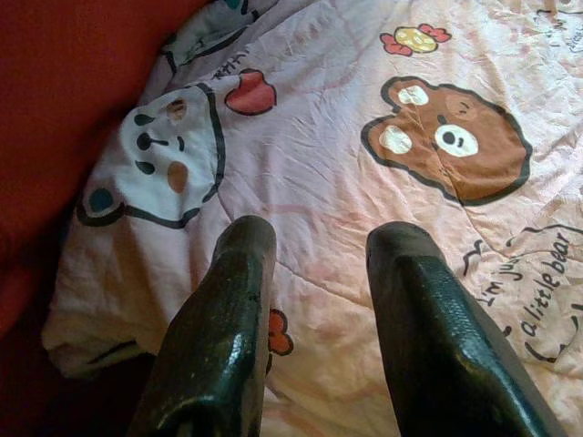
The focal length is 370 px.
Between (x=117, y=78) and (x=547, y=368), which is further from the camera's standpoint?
(x=117, y=78)

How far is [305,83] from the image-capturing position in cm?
48.2

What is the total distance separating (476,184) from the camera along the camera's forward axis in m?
0.418

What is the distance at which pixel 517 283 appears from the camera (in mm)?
335

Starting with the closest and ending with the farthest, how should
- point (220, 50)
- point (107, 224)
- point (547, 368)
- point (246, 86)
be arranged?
point (547, 368) < point (107, 224) < point (246, 86) < point (220, 50)

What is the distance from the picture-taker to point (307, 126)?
1.469 ft

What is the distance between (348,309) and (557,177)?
29.4cm

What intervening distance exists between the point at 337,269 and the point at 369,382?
0.336 feet

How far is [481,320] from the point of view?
0.197ft

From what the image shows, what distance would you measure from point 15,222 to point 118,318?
124mm

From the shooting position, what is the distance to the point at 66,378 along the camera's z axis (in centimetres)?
47.1

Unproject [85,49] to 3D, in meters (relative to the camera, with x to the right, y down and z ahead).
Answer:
(-0.188, -0.155, 0.341)

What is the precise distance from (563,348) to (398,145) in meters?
0.263

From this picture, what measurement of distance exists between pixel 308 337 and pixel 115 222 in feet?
0.715

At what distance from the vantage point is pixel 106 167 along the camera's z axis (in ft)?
1.262

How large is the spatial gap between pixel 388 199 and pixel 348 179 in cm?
4.9

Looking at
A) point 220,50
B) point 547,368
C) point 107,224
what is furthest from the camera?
point 220,50

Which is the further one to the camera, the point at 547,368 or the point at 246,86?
the point at 246,86

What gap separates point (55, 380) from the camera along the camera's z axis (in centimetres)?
46.3

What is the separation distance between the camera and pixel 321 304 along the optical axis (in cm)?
33.8

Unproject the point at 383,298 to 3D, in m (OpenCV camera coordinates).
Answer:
(0.022, 0.019, 0.086)

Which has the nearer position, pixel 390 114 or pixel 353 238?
pixel 353 238

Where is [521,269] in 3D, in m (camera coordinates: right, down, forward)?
(0.215, 0.048, 0.338)
